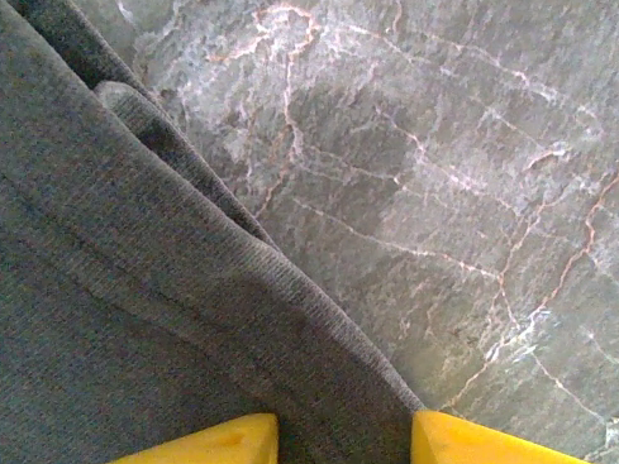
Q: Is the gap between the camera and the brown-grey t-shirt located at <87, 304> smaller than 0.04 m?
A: No.
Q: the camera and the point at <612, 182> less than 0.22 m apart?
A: Yes.
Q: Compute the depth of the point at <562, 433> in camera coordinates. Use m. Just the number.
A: 0.098
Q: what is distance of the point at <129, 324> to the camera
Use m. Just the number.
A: 0.088
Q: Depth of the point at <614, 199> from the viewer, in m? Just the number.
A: 0.091
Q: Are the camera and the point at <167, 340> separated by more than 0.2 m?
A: No.
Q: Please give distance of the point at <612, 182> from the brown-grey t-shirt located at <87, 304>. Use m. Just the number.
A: 0.098
